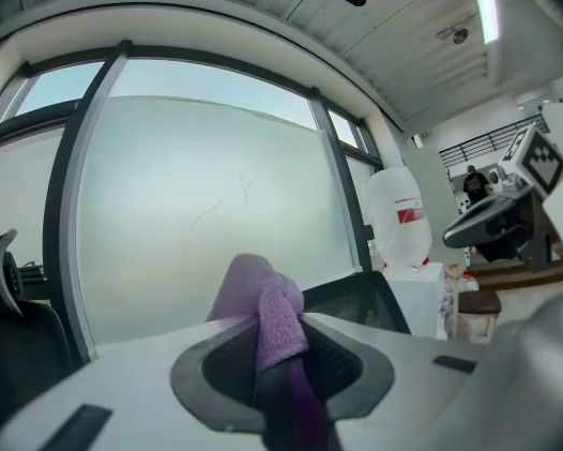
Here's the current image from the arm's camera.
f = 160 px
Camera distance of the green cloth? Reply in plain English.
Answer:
I can't answer that: there isn't a green cloth in the photo.
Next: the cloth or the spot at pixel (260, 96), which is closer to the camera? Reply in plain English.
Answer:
Comparing the cloth and the spot at pixel (260, 96), the smaller distance from the camera belongs to the cloth.
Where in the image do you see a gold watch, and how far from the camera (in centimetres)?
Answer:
I can't answer that: there isn't a gold watch in the photo.
